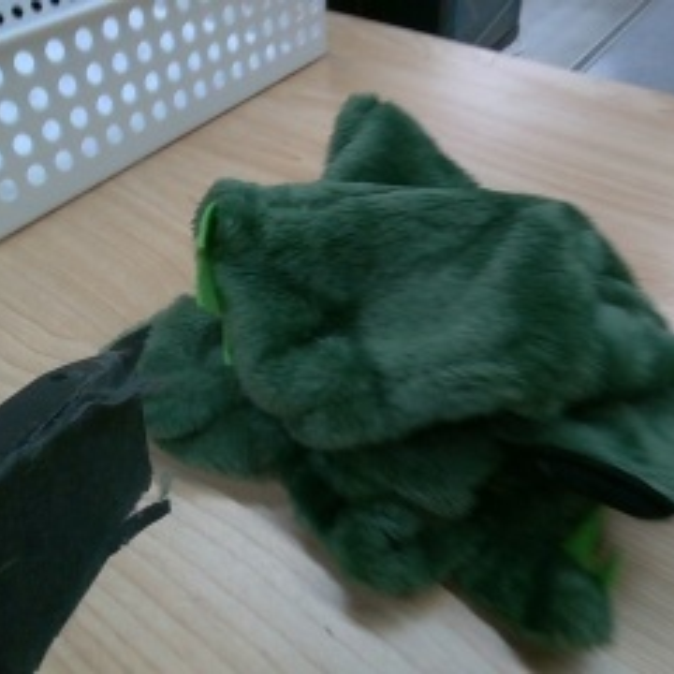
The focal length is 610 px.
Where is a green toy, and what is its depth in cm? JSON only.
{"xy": [419, 358], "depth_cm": 14.7}
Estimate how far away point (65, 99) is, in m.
0.278
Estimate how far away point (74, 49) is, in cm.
26.9
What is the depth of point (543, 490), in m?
0.166
